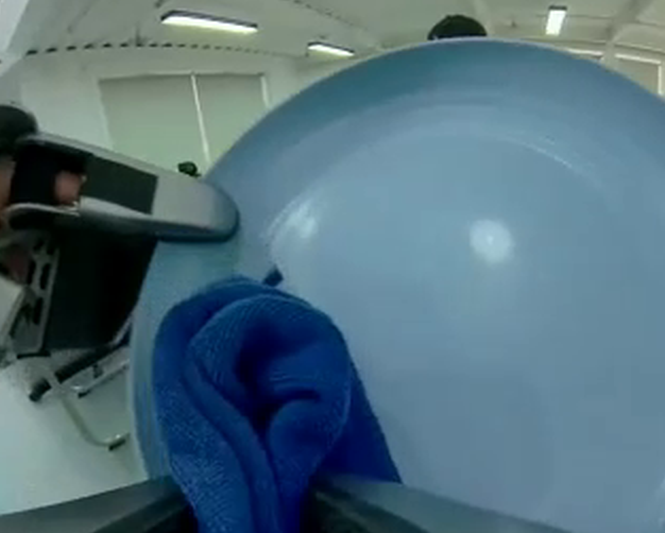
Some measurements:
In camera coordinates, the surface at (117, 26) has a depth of 268.5 centimetres.
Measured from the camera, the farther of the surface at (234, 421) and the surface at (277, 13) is the surface at (277, 13).
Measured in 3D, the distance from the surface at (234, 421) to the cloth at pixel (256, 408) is 1.0 centimetres.
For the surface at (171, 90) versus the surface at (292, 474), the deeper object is the surface at (171, 90).
